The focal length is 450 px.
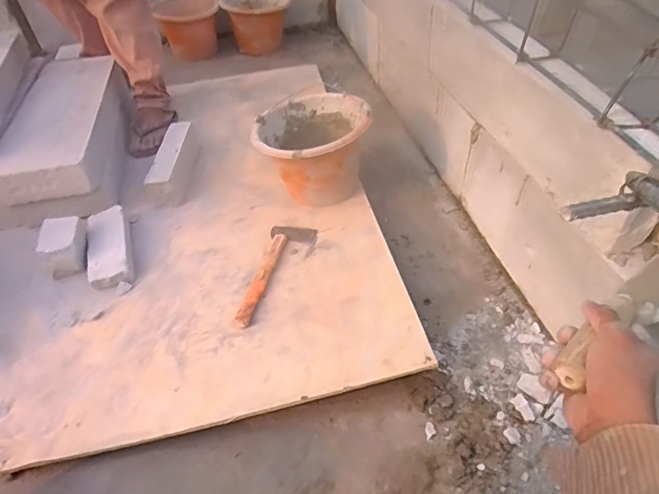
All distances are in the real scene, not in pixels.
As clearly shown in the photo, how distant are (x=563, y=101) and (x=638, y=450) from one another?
434 millimetres

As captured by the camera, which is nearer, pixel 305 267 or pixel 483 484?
pixel 483 484

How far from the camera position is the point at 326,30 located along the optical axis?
69.03 inches

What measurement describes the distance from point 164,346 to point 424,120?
747 millimetres

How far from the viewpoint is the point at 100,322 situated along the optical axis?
0.797 meters

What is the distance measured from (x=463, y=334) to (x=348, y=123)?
0.522 metres

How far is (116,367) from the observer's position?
0.720 meters

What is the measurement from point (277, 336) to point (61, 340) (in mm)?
373

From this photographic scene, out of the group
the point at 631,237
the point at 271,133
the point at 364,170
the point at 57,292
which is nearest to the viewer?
the point at 631,237

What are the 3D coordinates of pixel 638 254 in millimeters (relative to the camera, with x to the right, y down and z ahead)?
(394, 10, 575)

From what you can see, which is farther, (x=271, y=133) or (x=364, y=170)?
(x=364, y=170)

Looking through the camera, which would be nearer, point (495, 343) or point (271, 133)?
point (495, 343)

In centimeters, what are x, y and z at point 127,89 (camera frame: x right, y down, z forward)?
(-54.9, -42.9, 122.8)

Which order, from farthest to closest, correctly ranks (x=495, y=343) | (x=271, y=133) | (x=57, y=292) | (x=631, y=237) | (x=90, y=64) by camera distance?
(x=90, y=64)
(x=271, y=133)
(x=57, y=292)
(x=495, y=343)
(x=631, y=237)

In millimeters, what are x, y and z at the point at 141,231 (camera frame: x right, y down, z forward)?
(-410, -35, 987)

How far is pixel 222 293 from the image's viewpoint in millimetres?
831

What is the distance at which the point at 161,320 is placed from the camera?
2.594 feet

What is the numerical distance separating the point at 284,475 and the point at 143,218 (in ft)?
2.139

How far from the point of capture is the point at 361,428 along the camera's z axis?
66.8cm

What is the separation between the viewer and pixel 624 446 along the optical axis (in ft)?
1.068

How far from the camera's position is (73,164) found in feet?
3.030

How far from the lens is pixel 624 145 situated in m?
0.511

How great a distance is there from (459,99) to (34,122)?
0.961 metres
